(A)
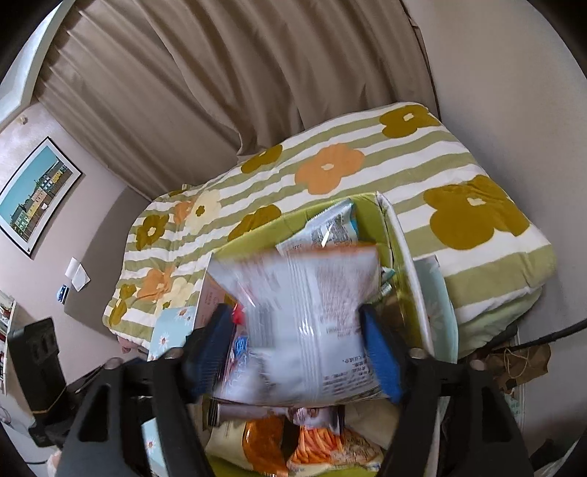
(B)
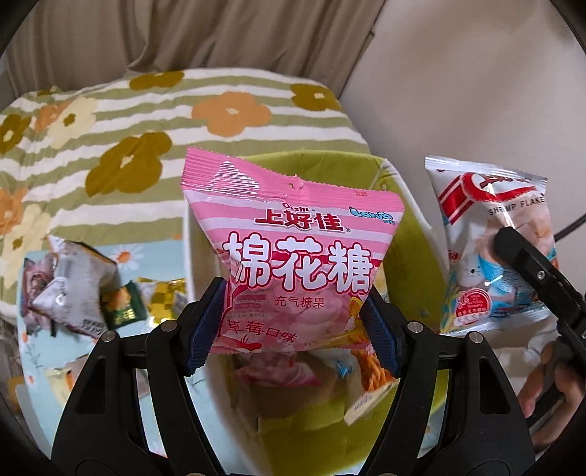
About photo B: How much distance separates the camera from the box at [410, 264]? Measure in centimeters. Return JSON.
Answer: {"value_cm": 25.8}
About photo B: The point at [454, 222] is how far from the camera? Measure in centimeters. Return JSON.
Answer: {"value_cm": 13.4}
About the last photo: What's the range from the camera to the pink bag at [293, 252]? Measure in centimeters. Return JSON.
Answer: {"value_cm": 8.4}
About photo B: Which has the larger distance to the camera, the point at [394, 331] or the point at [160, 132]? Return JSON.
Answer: {"value": "point at [160, 132]"}
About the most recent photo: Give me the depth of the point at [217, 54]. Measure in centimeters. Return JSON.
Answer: {"value_cm": 86.4}
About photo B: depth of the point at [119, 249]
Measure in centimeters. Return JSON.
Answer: {"value_cm": 26.2}
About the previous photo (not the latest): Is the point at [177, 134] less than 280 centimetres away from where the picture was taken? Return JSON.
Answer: {"value": true}
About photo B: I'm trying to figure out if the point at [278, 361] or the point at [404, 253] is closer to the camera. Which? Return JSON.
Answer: {"value": "point at [278, 361]"}
